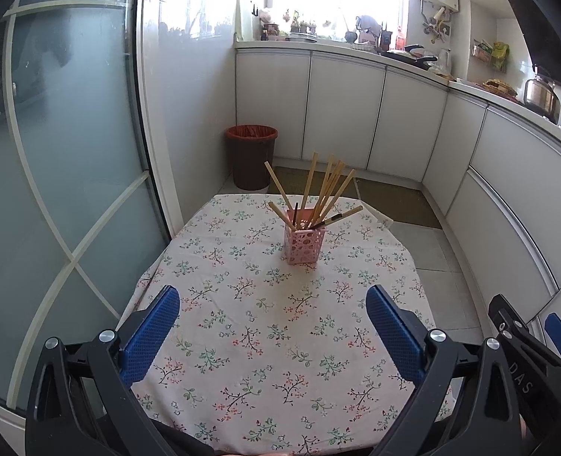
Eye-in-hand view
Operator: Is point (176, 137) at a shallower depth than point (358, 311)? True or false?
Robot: False.
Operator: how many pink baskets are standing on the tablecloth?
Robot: just one
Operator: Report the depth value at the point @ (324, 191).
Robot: About 478 mm.
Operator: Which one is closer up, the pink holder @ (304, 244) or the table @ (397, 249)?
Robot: The pink holder.
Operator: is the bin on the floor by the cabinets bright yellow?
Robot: no, it's dark brown.
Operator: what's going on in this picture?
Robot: a gripper with blue-lined fingers is over a flower-patterned table in a kitchen, with a pink holder full of wooden-handled utensils at the far end.
